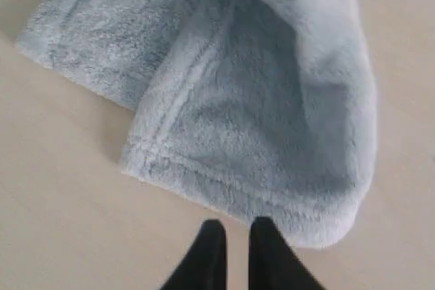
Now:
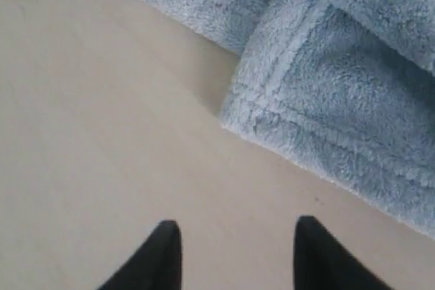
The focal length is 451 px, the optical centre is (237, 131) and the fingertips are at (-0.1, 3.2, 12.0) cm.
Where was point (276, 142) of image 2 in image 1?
[167, 181]
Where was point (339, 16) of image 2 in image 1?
[211, 80]
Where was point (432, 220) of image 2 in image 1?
[282, 229]
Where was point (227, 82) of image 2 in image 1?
[124, 134]
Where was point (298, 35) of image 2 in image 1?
[180, 95]
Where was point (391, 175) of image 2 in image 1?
[252, 199]
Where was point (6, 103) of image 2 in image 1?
out of view
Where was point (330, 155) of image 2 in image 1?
[210, 188]
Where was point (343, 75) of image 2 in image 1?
[216, 125]
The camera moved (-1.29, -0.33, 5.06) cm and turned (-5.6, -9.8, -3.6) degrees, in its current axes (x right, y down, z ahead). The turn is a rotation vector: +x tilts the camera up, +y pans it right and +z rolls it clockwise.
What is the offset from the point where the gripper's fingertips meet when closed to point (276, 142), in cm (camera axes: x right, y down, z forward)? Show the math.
In image 1: (167, 181)
Lens distortion: small
Corrected for the turn = (167, 181) rotated by (5.6, 9.8, 3.6) degrees = (243, 134)
Parallax in x = 243 − 276 = -33 px
Pixels from centre = 243 − 237 = 6 px
Depth = (focal length × move right − pixels from centre × move ahead) ÷ parallax = (451 × (-1.29) − 6 × 5.06) ÷ (-33) = (-581.79 − 30.36) ÷ (-33) = -612.15 ÷ (-33) = 18.6 cm
Right of the camera = (x − centre x) × depth ÷ focal length = (276 − 237) × 18.6 ÷ 451 = 1.6 cm
Down from the camera = (y − centre y) × depth ÷ focal length = (142 − 131) × 18.6 ÷ 451 = 0.5 cm
Offset = (right, down, depth) − fingertips = (1.6, 0.5, 18.6) − (-0.1, 3.2, 12.0) = (1.7, -2.7, 6.6) cm
Between the fingers? no
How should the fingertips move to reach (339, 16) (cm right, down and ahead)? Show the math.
In image 1: (211, 80)
Lens distortion: small
Corrected for the turn = (211, 80) rotated by (5.6, 9.8, 3.6) degrees = (293, 35)
Parallax in x = 293 − 339 = -46 px
Pixels from centre = 293 − 237 = 56 px
Depth = (focal length × move right − pixels from centre × move ahead) ÷ parallax = (451 × (-1.29) − 56 × 5.06) ÷ (-46) = (-581.79 − 283.36) ÷ (-46) = -865.15 ÷ (-46) = 18.8 cm
Right of the camera = (x − centre x) × depth ÷ focal length = (339 − 237) × 18.8 ÷ 451 = 4.3 cm
Down from the camera = (y − centre y) × depth ÷ focal length = (16 − 131) × 18.8 ÷ 451 = -4.8 cm
Offset = (right, down, depth) − fingertips = (4.3, -4.8, 18.8) − (-0.1, 3.2, 12.0) = (4.4, -8.0, 6.8) cm
Between the fingers? no
